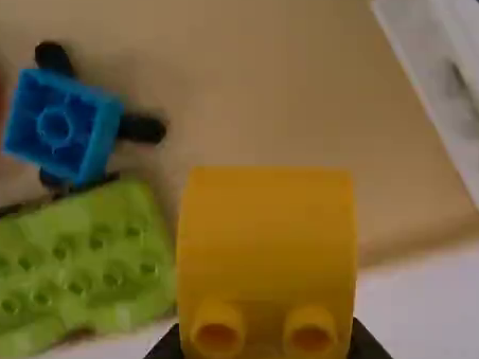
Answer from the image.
Question: Using the camera on my hand, how far up or down is the yellow curved block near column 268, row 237 from where I point in centimeters?
Answer: Up: 3.4 cm.

Question: Tell me the distance from the viewpoint to the yellow curved block. (Unit: centimeters)
Answer: 7.2 cm.

